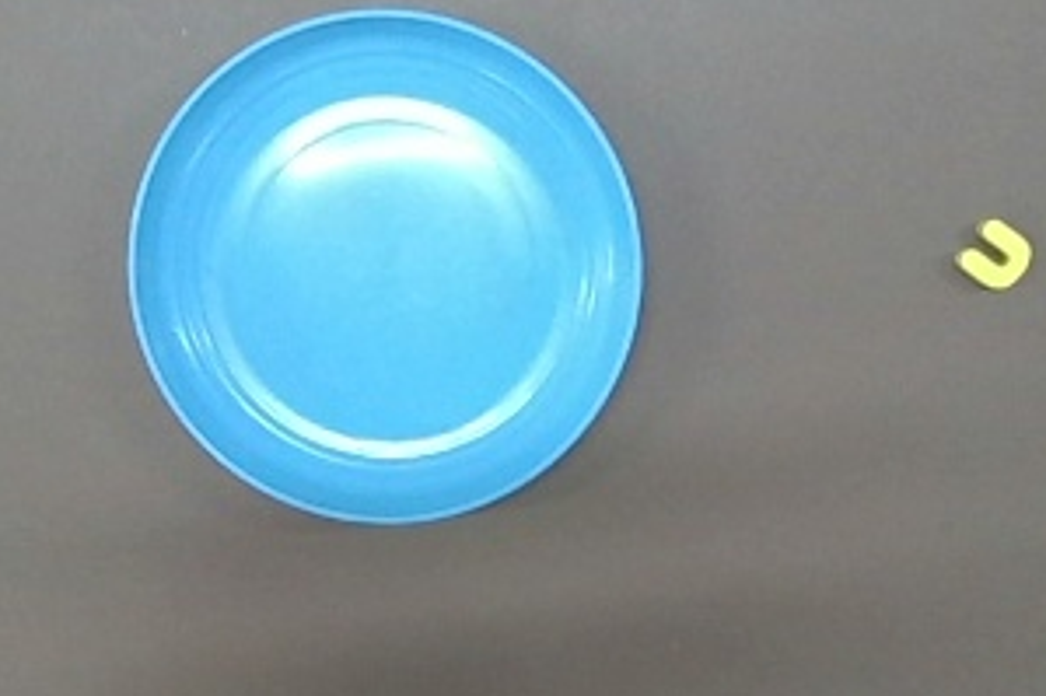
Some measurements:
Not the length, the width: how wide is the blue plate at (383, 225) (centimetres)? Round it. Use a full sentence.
The physical width of the blue plate at (383, 225) comes out to 20 cm.
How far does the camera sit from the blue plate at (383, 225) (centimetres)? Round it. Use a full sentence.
From the viewpoint of this photo, the blue plate at (383, 225) is 54 cm away.
